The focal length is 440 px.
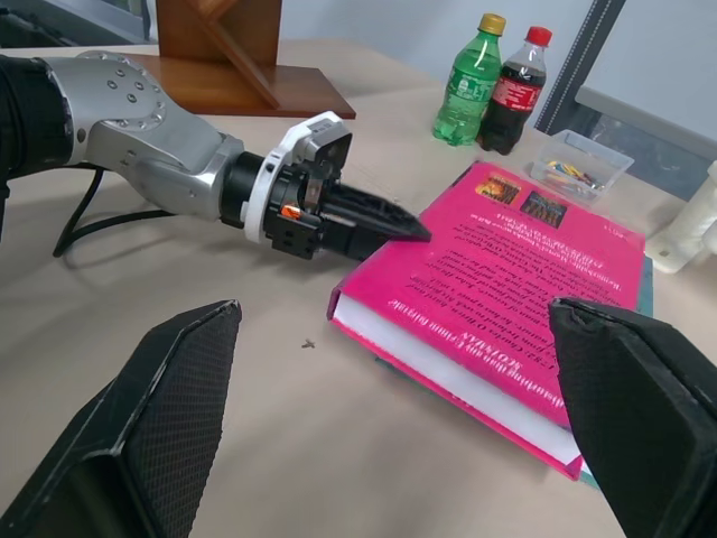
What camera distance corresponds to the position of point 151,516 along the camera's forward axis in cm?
6.1

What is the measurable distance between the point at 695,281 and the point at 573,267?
231mm

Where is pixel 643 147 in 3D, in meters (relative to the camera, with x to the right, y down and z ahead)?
(0.545, -0.227, 0.815)

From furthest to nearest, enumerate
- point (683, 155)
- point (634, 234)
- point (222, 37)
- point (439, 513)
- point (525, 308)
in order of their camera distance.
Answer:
point (683, 155), point (222, 37), point (634, 234), point (525, 308), point (439, 513)

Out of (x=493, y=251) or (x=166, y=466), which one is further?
(x=493, y=251)

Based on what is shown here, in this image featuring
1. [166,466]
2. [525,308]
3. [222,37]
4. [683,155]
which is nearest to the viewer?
[166,466]

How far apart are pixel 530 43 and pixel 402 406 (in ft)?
1.565

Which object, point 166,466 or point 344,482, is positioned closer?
point 166,466

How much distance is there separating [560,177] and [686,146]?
0.383 meters

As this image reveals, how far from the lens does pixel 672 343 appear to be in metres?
0.070

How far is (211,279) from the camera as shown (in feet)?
1.028

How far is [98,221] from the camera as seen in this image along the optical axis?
1.098 ft

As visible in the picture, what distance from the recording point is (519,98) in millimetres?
546

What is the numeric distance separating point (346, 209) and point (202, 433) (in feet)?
0.746

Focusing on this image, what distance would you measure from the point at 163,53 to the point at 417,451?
60.6 centimetres

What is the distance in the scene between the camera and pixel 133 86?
10.36 inches

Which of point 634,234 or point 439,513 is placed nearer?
point 439,513

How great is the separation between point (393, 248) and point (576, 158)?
418 mm

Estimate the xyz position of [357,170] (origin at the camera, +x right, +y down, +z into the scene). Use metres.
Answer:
(0.007, -0.107, 0.484)

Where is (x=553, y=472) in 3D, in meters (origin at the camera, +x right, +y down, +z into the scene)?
(0.115, 0.116, 0.249)

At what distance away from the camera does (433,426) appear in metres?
0.259

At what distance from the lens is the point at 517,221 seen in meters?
0.351

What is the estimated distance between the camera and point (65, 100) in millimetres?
234
